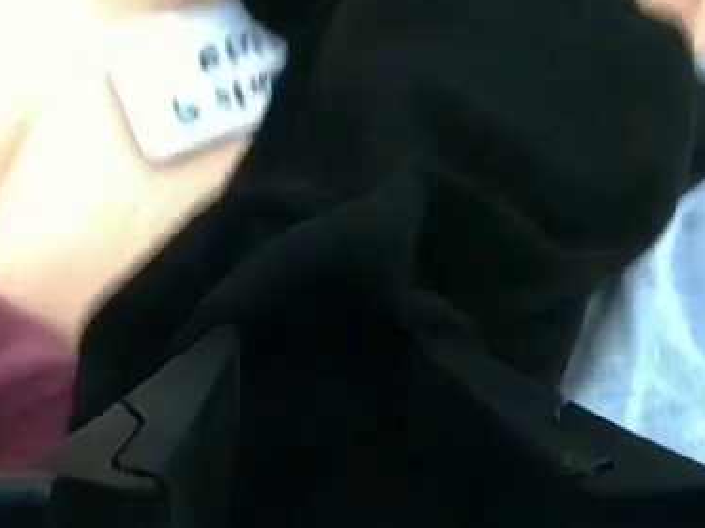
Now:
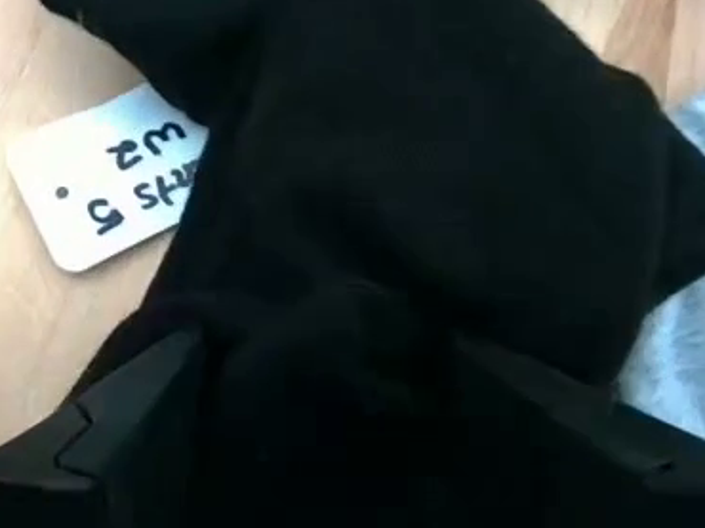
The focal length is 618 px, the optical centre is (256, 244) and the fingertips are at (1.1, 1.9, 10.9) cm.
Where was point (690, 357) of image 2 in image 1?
[684, 269]
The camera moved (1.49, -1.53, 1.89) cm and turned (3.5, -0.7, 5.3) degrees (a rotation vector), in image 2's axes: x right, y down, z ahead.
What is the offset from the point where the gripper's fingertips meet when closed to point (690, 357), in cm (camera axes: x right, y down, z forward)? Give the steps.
Match in image 1: (684, 269)
Lens distortion: small
With the camera's turn undone = (684, 269) rotated by (-3.5, 0.7, -5.3) degrees = (699, 267)
Shift in y = 267 - 357 = -90 px
Pixels from centre = 267 - 244 = 23 px
Depth = (focal length × move down - pixels from centre × move ahead) / shift = (618 × (-1.53) - 23 × 1.89) / (-90) = (-945.54 - 43.47) / (-90) = -989.01 / (-90) = 11.0 cm
Right of the camera = (x - centre x) × depth / focal length = (690 - 256) × 11.0 / 618 = 7.7 cm
Down from the camera = (y - centre y) × depth / focal length = (357 - 244) × 11.0 / 618 = 2.0 cm
Offset = (right, down, depth) - fingertips = (7.7, 2.0, 11.0) - (1.1, 1.9, 10.9) = (6.6, 0.1, 0.1) cm
Between the fingers? no
